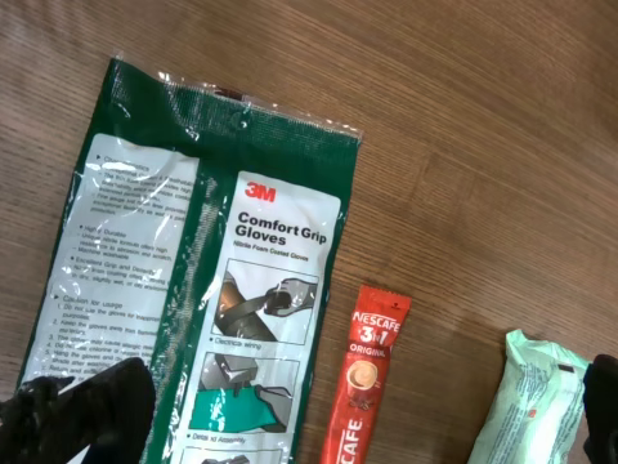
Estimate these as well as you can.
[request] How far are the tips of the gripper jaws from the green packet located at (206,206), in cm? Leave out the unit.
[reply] 15.1
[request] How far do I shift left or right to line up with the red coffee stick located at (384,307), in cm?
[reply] 0.8 right
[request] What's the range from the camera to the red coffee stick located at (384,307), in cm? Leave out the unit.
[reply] 24.8
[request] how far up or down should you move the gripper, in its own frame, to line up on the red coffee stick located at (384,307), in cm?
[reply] 7.6 down
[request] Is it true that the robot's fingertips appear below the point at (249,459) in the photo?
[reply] no
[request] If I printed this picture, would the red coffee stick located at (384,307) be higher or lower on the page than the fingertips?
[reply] higher
